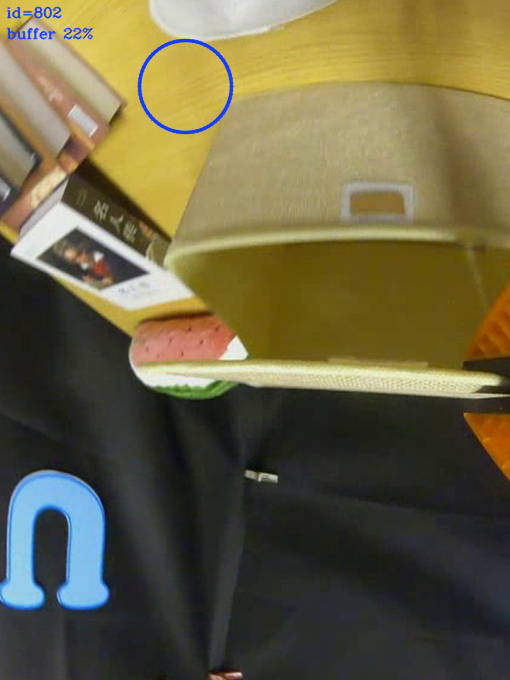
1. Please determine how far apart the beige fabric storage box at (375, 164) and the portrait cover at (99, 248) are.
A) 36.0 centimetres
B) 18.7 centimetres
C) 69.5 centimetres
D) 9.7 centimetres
A)
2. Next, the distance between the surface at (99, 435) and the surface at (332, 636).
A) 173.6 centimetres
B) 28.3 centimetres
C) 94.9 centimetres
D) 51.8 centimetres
C)
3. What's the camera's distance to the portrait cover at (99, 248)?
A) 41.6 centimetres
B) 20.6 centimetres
A)
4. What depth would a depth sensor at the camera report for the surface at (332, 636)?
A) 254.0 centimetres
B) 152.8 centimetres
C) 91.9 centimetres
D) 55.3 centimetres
C)
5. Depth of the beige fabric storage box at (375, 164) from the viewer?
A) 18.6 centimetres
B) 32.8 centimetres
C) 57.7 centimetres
A)
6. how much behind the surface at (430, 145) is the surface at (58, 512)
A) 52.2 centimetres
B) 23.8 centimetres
A)
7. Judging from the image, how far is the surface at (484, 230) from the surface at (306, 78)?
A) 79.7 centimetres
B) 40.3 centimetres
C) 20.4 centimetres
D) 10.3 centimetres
C)
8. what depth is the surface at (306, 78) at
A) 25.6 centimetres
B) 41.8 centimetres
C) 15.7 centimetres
A)
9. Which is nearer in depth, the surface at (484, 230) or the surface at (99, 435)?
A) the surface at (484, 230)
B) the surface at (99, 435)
A)
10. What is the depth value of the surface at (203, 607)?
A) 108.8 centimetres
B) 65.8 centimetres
A)
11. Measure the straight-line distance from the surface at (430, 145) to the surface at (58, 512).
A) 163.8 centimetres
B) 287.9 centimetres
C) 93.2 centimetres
C)
